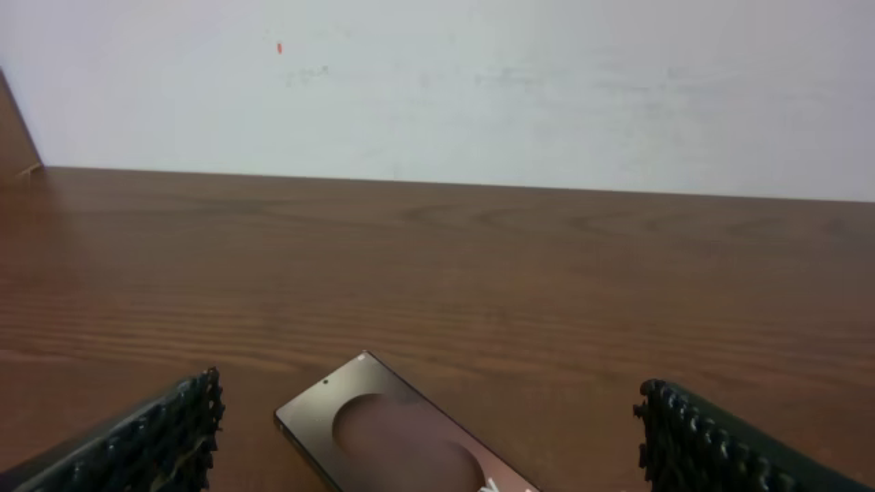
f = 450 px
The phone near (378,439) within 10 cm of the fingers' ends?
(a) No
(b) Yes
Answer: (a) No
